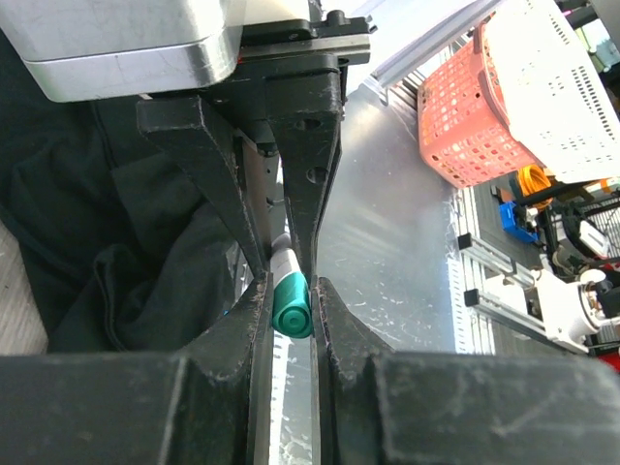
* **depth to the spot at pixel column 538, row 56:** 28.5 inches
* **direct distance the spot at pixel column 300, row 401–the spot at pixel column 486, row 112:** 21.4 inches
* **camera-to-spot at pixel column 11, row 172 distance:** 13.1 inches
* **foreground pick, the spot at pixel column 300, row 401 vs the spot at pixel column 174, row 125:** The spot at pixel column 174, row 125
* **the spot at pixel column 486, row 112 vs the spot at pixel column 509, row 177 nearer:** The spot at pixel column 486, row 112
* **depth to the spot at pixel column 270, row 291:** 4.8 inches
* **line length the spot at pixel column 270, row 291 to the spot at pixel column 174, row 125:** 2.3 inches
